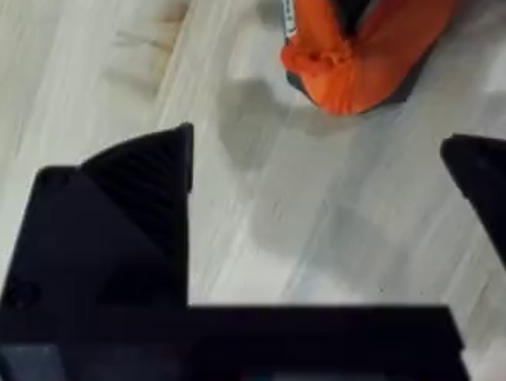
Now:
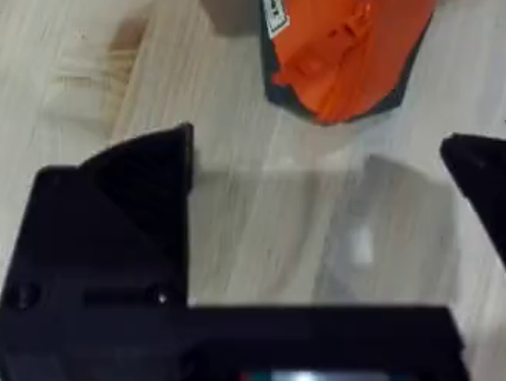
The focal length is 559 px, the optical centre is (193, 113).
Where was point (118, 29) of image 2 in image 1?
[166, 3]
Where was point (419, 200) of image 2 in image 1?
[410, 182]
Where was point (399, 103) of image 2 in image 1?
[405, 100]
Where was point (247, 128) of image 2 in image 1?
[268, 102]
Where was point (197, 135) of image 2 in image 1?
[225, 104]
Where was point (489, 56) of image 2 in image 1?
out of view
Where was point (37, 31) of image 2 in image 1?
[101, 0]
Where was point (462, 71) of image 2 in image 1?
[477, 70]
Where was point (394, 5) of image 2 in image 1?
[380, 40]
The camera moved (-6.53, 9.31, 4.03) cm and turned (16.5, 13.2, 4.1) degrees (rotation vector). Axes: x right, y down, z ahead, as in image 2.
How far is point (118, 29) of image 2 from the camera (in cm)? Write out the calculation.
Match in image 1: (166, 3)
Lens distortion: small
Corrected for the turn = (166, 3) rotated by (-16.5, -13.2, -4.1) degrees = (31, 172)
Disparity in y = 172 − 29 = 143 px
Pixels from centre = 172 − 113 = 59 px
Depth = (focal length × move down − pixels from centre × move ahead) ÷ disparity = (559 × 9.31 − 59 × 4.03) ÷ 143 = (5204.29 − 237.77) ÷ 143 = 4966.52 ÷ 143 = 34.7 cm
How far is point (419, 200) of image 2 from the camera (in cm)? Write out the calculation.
Match in image 1: (410, 182)
Lens distortion: small
Corrected for the turn = (410, 182) rotated by (-16.5, -13.2, -4.1) degrees = (292, 335)
Disparity in y = 335 − 200 = 135 px
Pixels from centre = 335 − 113 = 222 px
Depth = (focal length × move down − pixels from centre × move ahead) ÷ disparity = (559 × 9.31 − 222 × 4.03) ÷ 135 = (5204.29 − 894.66) ÷ 135 = 4309.63 ÷ 135 = 31.9 cm
